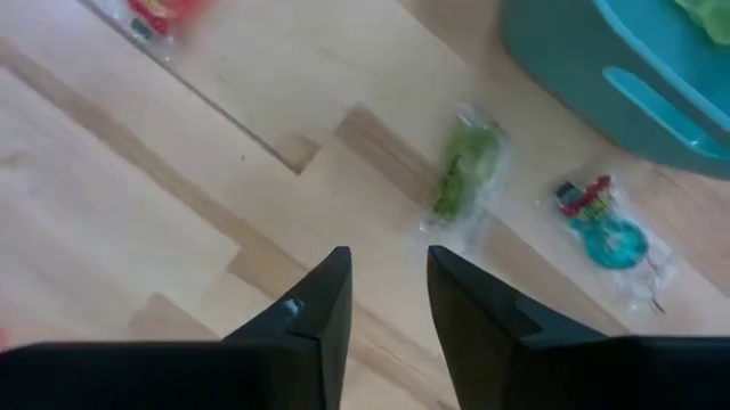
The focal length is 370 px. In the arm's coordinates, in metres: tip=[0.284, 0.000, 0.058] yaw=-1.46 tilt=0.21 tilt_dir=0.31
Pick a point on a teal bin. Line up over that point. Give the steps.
Teal bin: pixel (619, 55)
Where the gripper would land: (392, 221)
Gap right in the picture ≈ 0.058 m
Gap up in the picture ≈ 0.060 m
Picture right, in the arm's axes = (cos(yaw), sin(yaw)) = (cos(-1.46), sin(-1.46)) = (0.111, -0.994)
Picture up, in the arm's axes = (-sin(yaw), cos(yaw)) = (0.994, 0.111)
Move = gap right × picture right + gap up × picture up = 0.058 × (0.111, -0.994) + 0.060 × (0.994, 0.111) = (0.066, -0.051) m
Target = tip + move = (0.284, 0.000) + (0.066, -0.051) = (0.350, -0.051) m
Length of the move = √(0.066² + (-0.051)²) = 0.083 m
Lined up already (within 0.02 m)? 0.083 ≥ 0.02, so no
